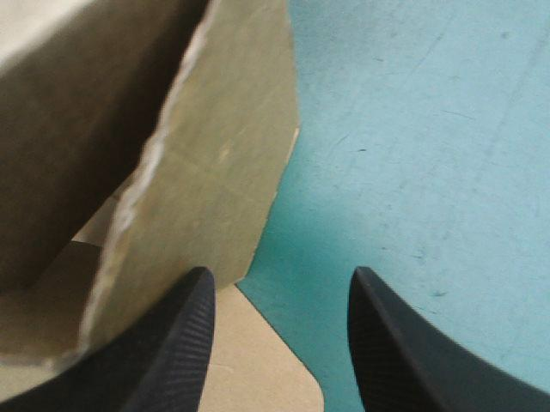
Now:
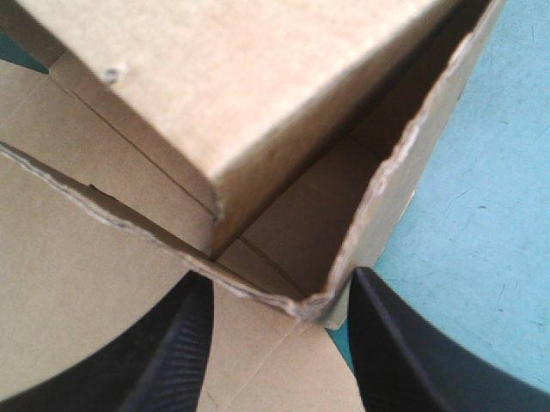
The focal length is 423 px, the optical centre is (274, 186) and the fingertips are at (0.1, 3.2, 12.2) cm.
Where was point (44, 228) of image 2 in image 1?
out of view
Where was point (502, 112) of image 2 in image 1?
[376, 48]
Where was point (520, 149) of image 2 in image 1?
[395, 87]
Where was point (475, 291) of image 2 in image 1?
[360, 233]
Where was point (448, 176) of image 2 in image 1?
[328, 121]
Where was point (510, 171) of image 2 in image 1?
[387, 110]
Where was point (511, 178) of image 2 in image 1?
[388, 118]
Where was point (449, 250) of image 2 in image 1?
[334, 196]
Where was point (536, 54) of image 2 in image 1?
out of view
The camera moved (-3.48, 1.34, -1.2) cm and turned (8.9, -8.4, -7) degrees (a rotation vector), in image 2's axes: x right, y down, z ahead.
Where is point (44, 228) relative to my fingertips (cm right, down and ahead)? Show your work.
Same point in image 1: out of view, so can't triangulate
Depth: about 30.2 cm
Right of the camera: about -16.2 cm
Down from the camera: about 3.0 cm
From the fingertips = (right, down, depth) - fingertips = (-16.2, 3.0, 30.2) - (0.1, 3.2, 12.2) = (-16.3, -0.2, 18.0) cm
Between the fingers? no
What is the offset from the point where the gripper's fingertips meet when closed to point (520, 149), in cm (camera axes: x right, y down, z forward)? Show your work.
Same point in image 1: (395, 87)
Lens distortion: small
Without the rotation = (395, 87) rotated by (-8.9, 8.4, 7) degrees = (470, 170)
Shift in x = 470 - 520 = -50 px
Pixels from centre = 470 - 274 = 196 px
Depth = (focal length * move right - pixels from centre * move ahead) / shift = (423 * (-3.48) - 196 * (-1.2)) / (-50) = (-1472.04 - (-235.2)) / (-50) = -1236.84 / (-50) = 24.7 cm
Right of the camera: about 14.1 cm
Down from the camera: about -2.1 cm
From the fingertips = (right, down, depth) - fingertips = (14.1, -2.1, 24.7) - (0.1, 3.2, 12.2) = (14.0, -5.3, 12.5) cm
Between the fingers? no
